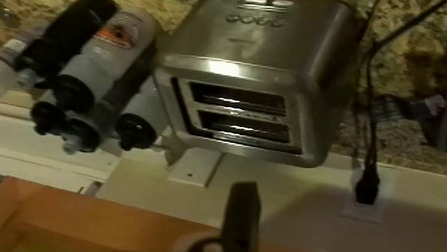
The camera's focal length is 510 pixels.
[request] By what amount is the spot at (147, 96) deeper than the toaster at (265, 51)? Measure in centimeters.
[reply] 16 cm
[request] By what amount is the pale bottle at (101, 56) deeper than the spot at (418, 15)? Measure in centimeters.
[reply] 15 cm
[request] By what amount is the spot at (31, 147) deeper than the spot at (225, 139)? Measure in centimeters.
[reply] 24 cm
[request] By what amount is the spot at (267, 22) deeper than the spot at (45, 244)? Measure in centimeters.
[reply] 29 cm
